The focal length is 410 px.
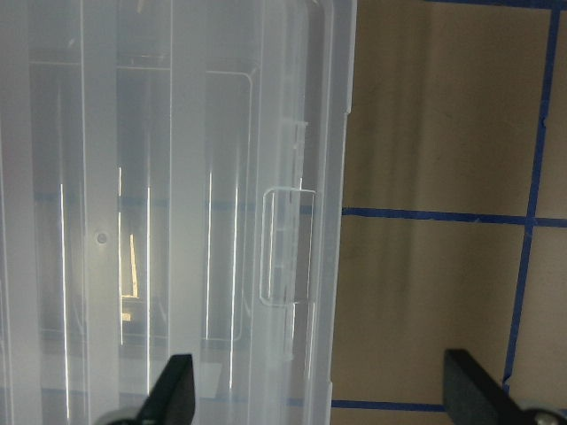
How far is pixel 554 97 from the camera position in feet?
1.493

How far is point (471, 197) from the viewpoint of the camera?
47.0 centimetres

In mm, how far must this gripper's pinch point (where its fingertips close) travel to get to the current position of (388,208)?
334

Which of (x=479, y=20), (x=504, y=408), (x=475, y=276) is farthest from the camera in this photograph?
(x=475, y=276)

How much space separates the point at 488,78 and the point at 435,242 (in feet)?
0.630

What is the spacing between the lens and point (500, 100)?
45.6 cm

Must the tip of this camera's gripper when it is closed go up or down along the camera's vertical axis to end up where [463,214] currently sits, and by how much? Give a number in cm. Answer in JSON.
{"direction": "up", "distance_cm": 5.4}

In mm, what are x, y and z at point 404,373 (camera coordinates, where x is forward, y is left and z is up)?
(499, -141, -200)

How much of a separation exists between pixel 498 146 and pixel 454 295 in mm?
179

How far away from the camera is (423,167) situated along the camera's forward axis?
0.465m

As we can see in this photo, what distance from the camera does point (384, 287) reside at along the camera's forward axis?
0.484 metres

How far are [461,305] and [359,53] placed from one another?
0.316 m

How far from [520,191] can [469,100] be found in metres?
0.121

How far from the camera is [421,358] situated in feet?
1.629

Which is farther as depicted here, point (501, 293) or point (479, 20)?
point (501, 293)

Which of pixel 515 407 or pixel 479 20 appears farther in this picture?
pixel 479 20

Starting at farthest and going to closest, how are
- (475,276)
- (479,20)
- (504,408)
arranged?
(475,276), (479,20), (504,408)

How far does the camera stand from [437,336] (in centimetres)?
49.3

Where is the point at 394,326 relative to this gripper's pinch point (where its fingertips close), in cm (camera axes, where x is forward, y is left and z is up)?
(33.1, -11.6, -8.0)

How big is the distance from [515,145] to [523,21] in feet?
0.441

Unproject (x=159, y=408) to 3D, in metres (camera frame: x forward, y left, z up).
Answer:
(0.111, 0.035, -0.054)

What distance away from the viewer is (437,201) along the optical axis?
47.1cm

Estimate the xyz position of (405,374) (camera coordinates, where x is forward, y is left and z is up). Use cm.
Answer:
(49.9, -14.2, -20.1)

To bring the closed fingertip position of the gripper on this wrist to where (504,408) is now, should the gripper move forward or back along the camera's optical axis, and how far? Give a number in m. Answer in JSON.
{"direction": "back", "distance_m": 0.050}

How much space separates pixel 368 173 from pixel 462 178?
0.349ft

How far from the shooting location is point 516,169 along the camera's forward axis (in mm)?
466

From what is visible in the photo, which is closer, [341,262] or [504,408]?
[504,408]
